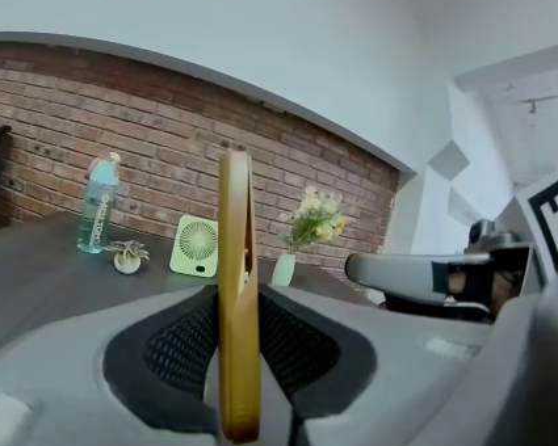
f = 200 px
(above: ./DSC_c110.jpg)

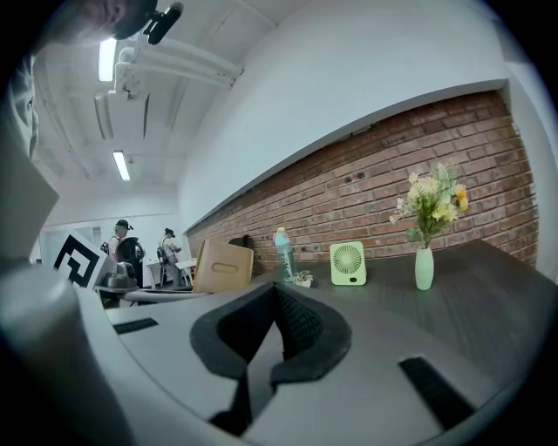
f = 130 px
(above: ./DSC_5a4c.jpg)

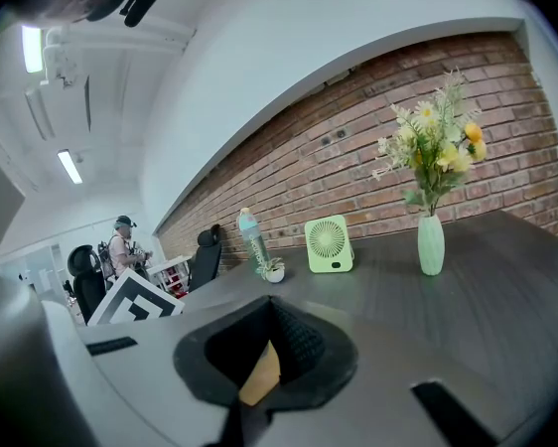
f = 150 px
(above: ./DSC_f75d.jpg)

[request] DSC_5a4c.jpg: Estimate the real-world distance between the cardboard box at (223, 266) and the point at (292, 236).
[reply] 80.5 cm
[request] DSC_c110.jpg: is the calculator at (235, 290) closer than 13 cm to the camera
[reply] Yep
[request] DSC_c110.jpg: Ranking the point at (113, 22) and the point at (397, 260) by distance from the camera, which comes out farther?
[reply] The point at (113, 22)
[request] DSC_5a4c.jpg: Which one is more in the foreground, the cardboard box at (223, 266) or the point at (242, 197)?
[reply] The cardboard box at (223, 266)
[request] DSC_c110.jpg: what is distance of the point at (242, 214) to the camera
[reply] 10.8 cm
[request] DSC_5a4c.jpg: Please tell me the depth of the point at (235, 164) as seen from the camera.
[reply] 115.7 cm
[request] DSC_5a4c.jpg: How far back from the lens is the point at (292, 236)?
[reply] 95.4 cm
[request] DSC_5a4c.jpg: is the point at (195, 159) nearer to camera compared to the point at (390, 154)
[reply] Nope
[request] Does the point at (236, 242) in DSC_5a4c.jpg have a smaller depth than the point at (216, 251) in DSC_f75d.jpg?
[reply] Nope
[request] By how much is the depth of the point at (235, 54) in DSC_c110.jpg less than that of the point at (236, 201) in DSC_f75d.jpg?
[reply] 46.0 cm
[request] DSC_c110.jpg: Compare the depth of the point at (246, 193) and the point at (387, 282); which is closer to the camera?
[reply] The point at (246, 193)
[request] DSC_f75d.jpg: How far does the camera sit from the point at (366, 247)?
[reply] 50.9 cm
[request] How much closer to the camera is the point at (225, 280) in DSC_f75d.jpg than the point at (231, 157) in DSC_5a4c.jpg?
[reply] 56.4 cm
